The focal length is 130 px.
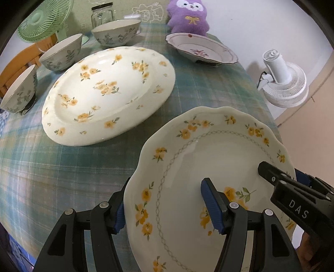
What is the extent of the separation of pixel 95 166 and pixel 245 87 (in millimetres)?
305

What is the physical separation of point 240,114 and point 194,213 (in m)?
0.12

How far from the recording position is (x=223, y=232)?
60 mm

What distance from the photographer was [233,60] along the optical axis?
215 millimetres

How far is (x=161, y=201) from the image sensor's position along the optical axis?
0.10 m

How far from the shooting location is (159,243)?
0.09 meters

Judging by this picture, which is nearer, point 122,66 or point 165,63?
point 165,63

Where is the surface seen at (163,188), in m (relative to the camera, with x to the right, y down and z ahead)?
(-0.004, 0.037, 0.108)

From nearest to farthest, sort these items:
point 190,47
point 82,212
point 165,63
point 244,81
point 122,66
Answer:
point 82,212 < point 165,63 < point 122,66 < point 244,81 < point 190,47

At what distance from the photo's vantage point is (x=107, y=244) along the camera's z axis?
43mm

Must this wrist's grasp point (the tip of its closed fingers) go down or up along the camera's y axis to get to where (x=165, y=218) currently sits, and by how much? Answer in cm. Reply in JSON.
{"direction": "down", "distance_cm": 2.9}

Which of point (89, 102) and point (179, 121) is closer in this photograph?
point (179, 121)

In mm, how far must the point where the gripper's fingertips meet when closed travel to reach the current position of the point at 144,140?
51

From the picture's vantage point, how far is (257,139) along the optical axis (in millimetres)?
140

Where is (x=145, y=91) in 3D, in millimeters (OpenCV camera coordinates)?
(-27, -64, 140)

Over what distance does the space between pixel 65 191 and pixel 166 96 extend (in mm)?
162

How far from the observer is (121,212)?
2.95 inches

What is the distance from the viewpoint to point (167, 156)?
4.45 inches

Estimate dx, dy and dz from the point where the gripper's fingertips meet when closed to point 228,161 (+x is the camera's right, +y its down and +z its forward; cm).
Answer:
(6.9, -1.7, 0.5)

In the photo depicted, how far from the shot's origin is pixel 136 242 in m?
0.07

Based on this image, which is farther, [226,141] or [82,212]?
[226,141]

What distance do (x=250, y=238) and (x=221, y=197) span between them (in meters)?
0.09

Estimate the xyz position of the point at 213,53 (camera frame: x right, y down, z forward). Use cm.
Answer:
(11.7, -24.3, 25.8)

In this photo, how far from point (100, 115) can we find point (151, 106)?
71mm

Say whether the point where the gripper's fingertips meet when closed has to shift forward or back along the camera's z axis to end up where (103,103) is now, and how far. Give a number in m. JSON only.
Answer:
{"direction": "forward", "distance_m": 0.023}

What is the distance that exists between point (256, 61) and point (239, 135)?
2.225ft

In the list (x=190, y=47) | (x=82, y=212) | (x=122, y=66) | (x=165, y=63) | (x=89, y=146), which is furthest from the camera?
(x=190, y=47)
